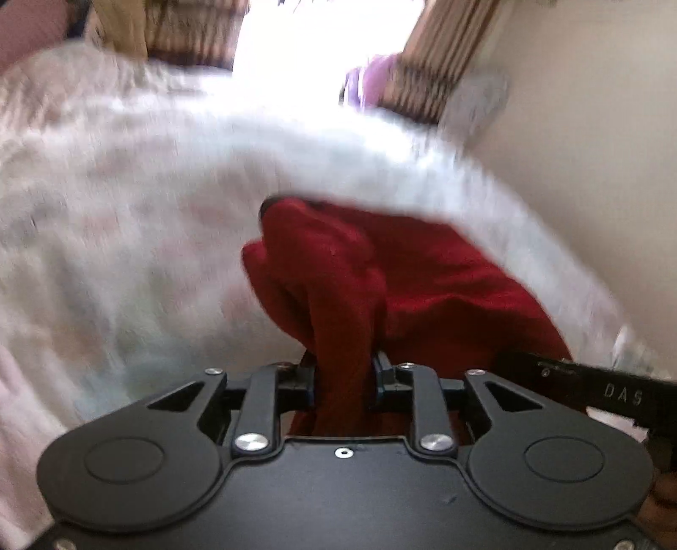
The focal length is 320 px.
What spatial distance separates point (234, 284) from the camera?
1.120 ft

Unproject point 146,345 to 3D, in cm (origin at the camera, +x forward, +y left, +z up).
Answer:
(25.0, 19.1, -6.3)

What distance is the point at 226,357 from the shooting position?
0.271 metres

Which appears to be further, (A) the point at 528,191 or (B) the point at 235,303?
(A) the point at 528,191

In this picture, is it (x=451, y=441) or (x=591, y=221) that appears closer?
(x=451, y=441)

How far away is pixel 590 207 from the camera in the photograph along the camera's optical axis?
4.198 ft

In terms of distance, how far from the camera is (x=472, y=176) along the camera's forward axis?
3.930 feet

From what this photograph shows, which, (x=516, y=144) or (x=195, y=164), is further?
(x=516, y=144)

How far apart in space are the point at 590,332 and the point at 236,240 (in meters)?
0.730

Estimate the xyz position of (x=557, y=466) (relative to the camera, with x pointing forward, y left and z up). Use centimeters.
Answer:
(4.6, -4.3, -3.9)

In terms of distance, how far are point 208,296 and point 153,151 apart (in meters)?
0.382

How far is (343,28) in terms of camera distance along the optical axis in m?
2.002

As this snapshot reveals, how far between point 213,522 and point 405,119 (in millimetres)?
2256

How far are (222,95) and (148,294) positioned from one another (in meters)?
0.916

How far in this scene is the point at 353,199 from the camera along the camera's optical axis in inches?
23.46

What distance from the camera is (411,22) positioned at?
1.581 meters

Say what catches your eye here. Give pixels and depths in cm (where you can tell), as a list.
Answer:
- dark red fleece garment (423, 275)
- cream wall (571, 106): 129.7 cm

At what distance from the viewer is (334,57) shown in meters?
2.149
